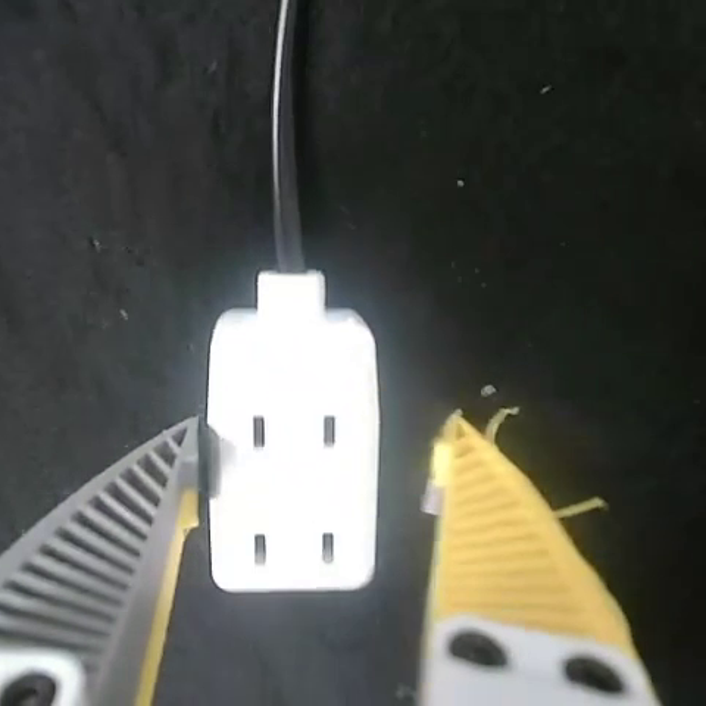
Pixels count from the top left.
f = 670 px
the white corded block seen at column 294, row 418 estimated length = 5.8cm
the white corded block seen at column 294, row 418_width = 3.0cm
the white corded block seen at column 294, row 418 distance from lens = 11.8cm
